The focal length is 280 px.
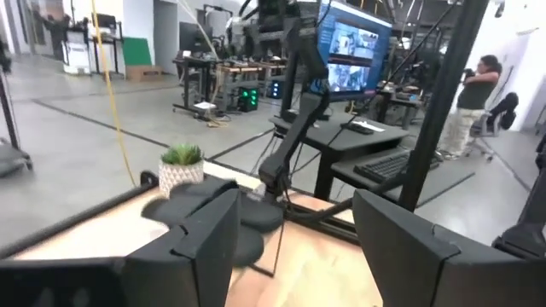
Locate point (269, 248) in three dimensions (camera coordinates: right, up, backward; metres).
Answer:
(-0.015, -0.240, -0.714)

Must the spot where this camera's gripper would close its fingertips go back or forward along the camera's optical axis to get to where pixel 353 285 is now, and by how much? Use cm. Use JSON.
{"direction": "forward", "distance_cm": 52.6}

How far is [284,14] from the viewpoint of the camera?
550 millimetres

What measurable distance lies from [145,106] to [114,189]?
2.780 meters

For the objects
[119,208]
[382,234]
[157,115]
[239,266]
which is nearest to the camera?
[382,234]

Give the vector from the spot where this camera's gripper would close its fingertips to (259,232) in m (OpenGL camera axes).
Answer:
(-0.037, -0.116, -0.377)

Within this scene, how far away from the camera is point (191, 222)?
76mm

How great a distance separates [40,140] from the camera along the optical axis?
2.961m

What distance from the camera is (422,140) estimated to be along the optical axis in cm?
62.4

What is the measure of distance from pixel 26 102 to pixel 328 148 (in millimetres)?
4888

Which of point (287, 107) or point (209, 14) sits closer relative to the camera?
point (287, 107)

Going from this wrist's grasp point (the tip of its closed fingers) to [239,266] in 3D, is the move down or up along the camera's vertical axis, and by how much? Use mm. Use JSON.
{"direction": "down", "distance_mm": 153}

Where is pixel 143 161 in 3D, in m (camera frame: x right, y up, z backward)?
(-1.373, -0.060, -2.875)

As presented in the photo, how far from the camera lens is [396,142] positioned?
1380mm

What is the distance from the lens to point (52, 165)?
2.518 meters

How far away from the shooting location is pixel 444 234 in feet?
0.228

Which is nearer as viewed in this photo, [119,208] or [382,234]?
[382,234]

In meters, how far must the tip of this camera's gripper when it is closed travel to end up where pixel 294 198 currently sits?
0.847

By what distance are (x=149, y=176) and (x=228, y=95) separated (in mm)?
4259

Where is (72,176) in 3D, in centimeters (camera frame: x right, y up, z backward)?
(-178.6, -17.9, -241.5)

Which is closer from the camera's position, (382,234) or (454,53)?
(382,234)

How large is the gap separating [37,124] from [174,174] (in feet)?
12.160

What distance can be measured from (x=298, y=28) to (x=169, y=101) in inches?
197.82

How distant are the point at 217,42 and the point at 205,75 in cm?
62.1

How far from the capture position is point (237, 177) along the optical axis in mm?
1024

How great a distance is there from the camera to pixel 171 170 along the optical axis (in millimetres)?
798

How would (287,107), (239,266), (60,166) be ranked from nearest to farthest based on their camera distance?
1. (239,266)
2. (287,107)
3. (60,166)
